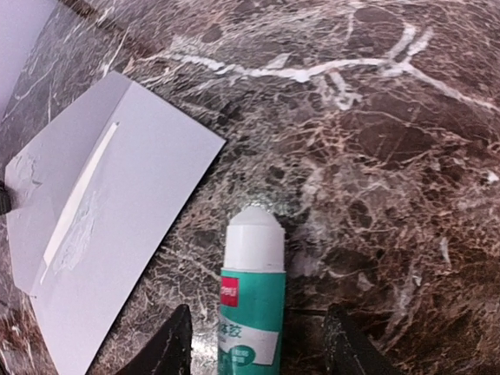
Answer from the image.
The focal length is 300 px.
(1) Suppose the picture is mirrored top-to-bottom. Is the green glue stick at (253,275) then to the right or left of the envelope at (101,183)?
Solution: right
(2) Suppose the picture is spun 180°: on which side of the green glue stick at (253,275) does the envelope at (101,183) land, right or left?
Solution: right
